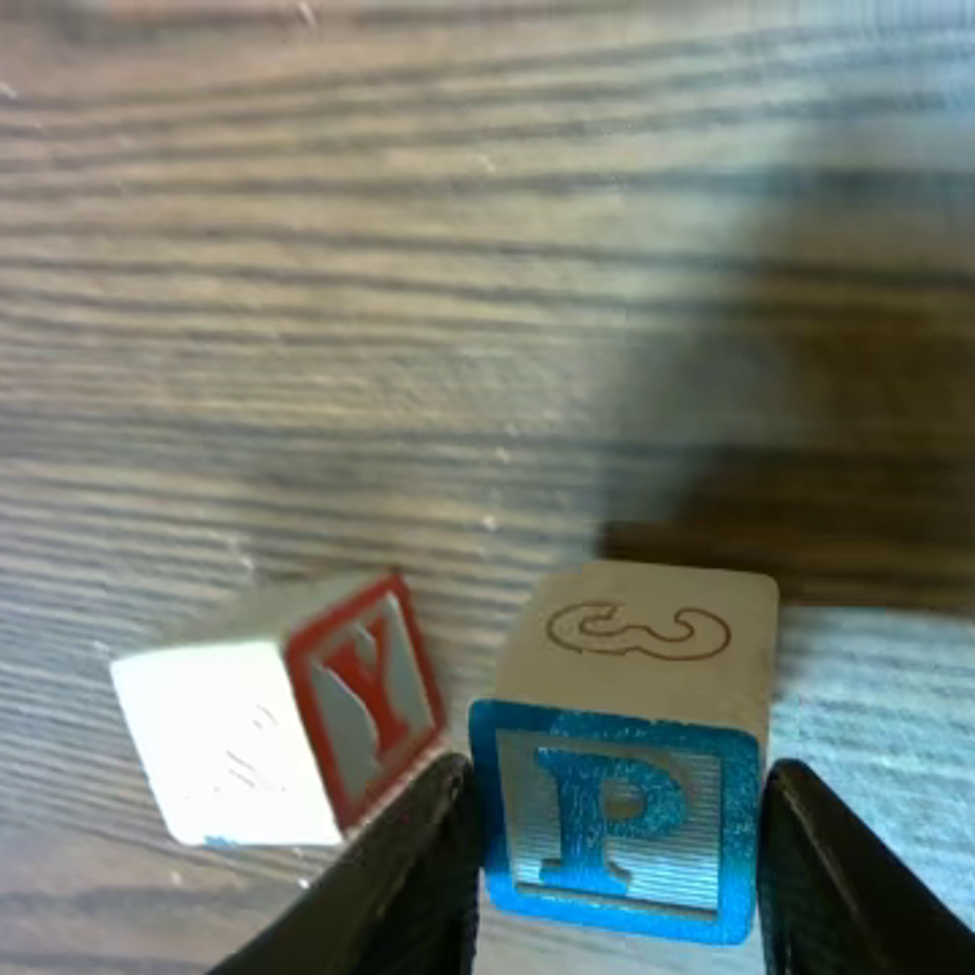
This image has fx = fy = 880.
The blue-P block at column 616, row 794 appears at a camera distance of 3.5 inches.
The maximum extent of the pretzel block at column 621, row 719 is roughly 1.7 inches.
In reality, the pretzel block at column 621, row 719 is 1.2 inches wide.
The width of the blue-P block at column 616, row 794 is 1.1 inches.
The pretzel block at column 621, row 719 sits 3.4 inches from the camera.
